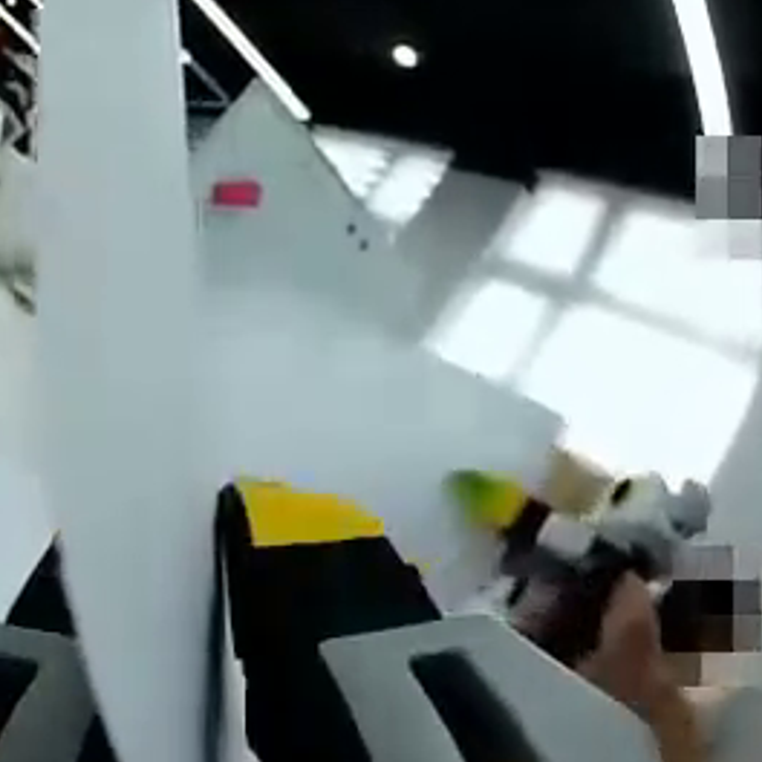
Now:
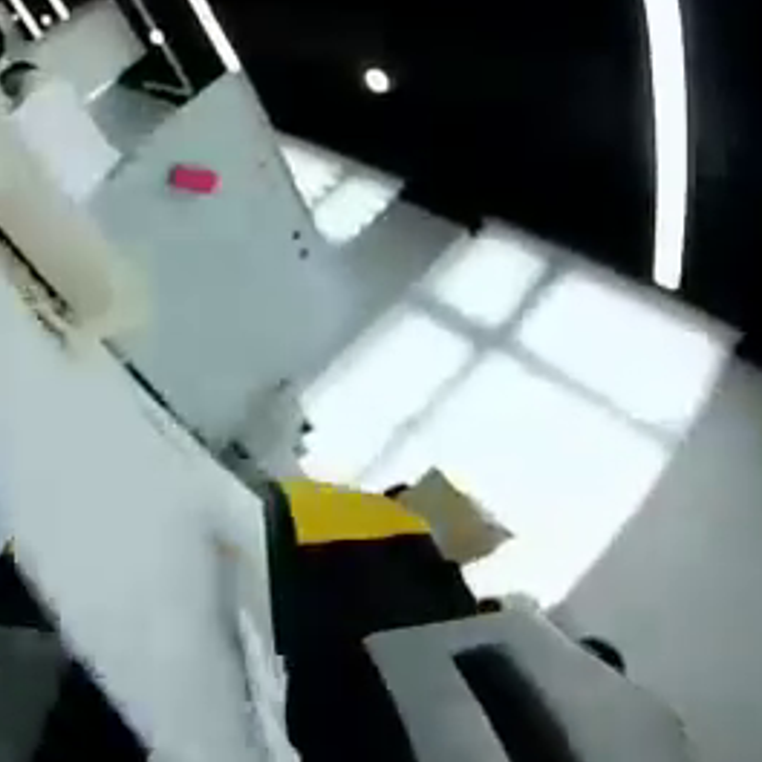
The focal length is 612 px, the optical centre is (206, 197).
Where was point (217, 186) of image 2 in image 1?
[262, 196]
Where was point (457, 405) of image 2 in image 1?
[546, 361]
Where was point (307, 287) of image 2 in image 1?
[373, 276]
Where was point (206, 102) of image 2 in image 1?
[239, 113]
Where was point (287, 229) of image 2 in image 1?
[340, 225]
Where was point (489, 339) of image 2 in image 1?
[566, 289]
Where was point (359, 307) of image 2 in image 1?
[431, 286]
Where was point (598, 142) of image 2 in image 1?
[634, 71]
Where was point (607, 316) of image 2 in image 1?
[677, 243]
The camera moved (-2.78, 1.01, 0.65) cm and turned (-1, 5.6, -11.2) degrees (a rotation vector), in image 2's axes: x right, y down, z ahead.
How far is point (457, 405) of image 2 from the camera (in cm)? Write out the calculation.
Match in image 1: (546, 361)
Lens distortion: too large to triangulate
Depth by eye ≈ 257.8 cm
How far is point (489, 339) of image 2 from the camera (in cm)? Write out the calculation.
Match in image 1: (566, 289)
Lens distortion: too large to triangulate
Depth by eye ≈ 275.4 cm
